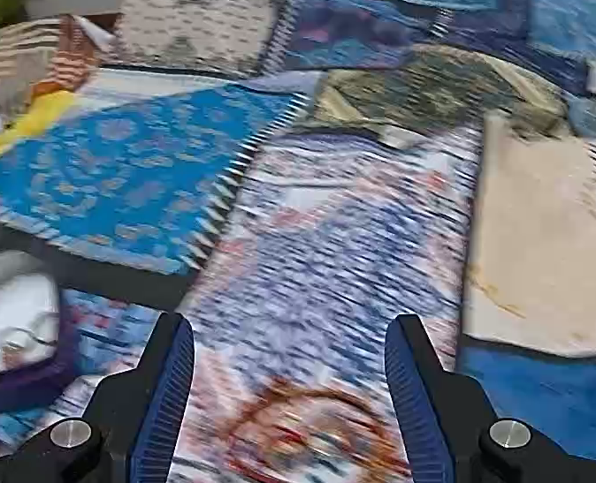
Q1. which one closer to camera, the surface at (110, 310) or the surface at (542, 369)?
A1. That's the surface at (542, 369).

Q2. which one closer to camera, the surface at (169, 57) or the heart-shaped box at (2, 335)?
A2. That's the heart-shaped box at (2, 335).

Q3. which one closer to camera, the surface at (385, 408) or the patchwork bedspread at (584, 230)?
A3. That's the surface at (385, 408).

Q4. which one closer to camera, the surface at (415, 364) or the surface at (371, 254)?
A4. That's the surface at (415, 364).

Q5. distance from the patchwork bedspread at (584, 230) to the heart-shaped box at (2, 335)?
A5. Approximately 35.3 cm.

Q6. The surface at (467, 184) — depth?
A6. I'd estimate 31.8 cm.

